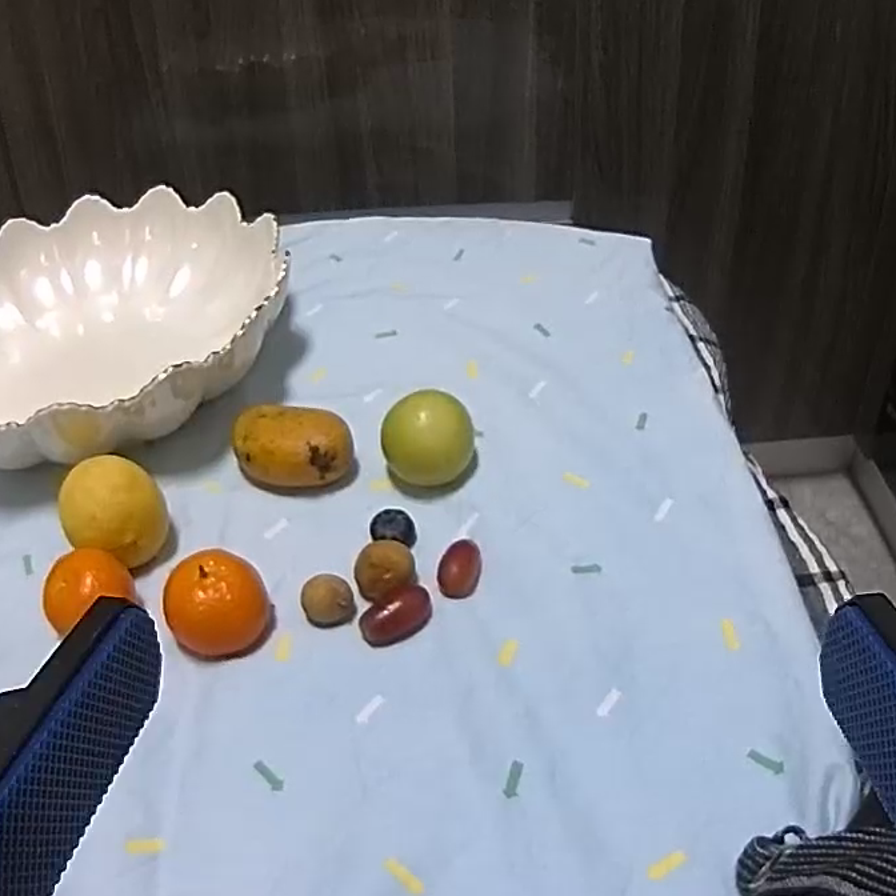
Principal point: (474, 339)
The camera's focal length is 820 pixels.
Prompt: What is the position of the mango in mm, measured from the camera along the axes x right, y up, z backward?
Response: (-96, -41, -399)

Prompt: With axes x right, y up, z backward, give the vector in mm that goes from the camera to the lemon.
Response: (-173, -66, -345)

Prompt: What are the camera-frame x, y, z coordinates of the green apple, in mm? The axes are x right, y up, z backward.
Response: (-29, -34, -398)

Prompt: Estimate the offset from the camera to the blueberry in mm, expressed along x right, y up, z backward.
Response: (-44, -76, -381)

